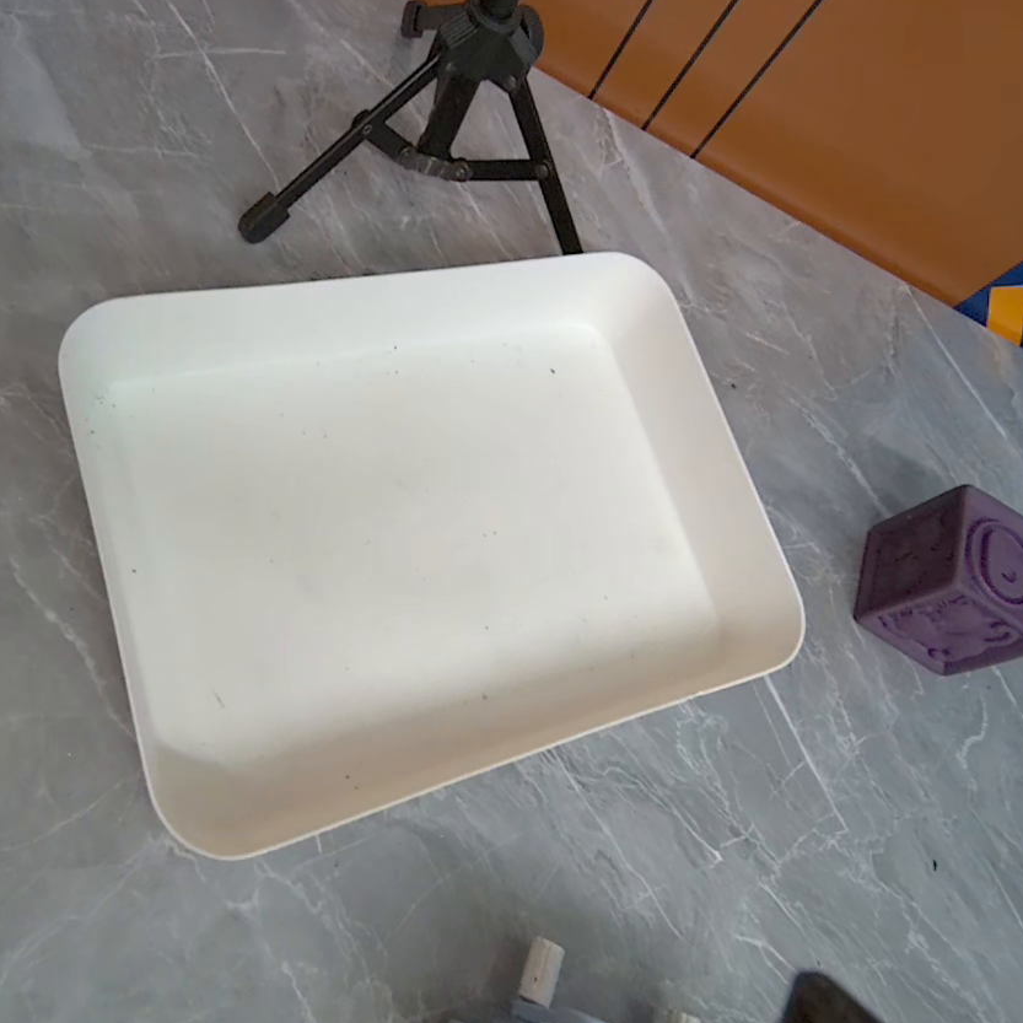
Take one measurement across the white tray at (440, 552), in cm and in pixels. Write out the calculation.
Physical size ≈ 27.4 cm
Edges: (111, 603), (711, 388)
Apparent size = √((711 - 111)² + (603 - 388)²) = 637 px
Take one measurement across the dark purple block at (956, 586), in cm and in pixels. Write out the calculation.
Physical size ≈ 8.7 cm
Edges: (951, 673), (963, 485)
Apparent size = √((963 - 951)² + (673 - 485)²) = 188 px
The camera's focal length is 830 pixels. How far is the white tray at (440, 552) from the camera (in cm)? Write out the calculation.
Depth = focal length · physical size / apparent size = 830 · 27.4 / 637 = 35.7 cm
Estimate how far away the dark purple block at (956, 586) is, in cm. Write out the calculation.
Depth = focal length · physical size / apparent size = 830 · 8.7 / 188 = 38.4 cm
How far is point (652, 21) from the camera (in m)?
0.463
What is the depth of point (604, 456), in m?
0.392
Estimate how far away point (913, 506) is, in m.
0.406
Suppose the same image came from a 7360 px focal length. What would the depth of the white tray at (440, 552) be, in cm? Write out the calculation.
Depth = focal length · physical size / apparent size = 7360 · 27.4 / 637 = 316.6 cm
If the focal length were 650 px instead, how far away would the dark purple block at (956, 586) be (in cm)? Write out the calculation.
Depth = focal length · physical size / apparent size = 650 · 8.7 / 188 = 30.1 cm
